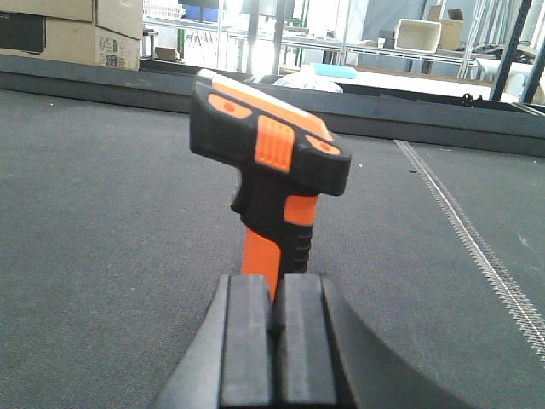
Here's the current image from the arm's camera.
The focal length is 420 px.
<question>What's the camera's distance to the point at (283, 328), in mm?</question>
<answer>about 91mm</answer>
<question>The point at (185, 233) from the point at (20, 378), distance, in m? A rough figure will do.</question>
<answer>about 0.21m</answer>
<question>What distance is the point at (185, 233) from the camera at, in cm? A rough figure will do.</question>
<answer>about 45cm</answer>
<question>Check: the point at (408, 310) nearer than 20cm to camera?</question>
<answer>no</answer>
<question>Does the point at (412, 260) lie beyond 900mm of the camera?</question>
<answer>no</answer>
